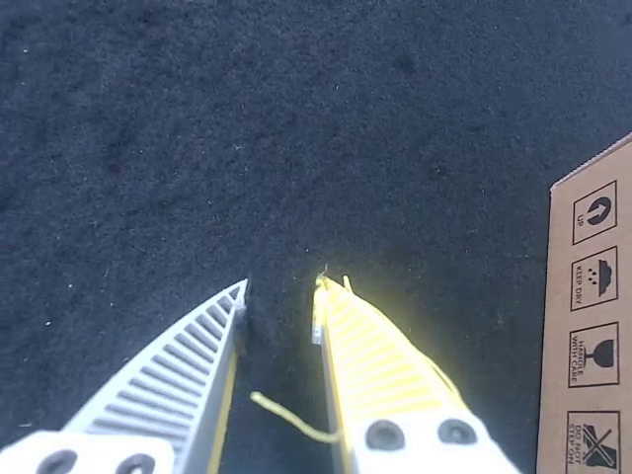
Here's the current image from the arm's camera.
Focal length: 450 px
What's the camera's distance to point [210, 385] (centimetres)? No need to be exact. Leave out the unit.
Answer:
9
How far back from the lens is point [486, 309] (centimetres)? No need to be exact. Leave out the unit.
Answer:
20
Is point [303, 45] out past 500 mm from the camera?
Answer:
No.
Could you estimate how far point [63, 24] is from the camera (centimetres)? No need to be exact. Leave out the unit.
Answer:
20
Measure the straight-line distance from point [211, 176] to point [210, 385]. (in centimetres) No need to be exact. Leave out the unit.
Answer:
12
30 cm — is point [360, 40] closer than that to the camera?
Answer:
Yes.
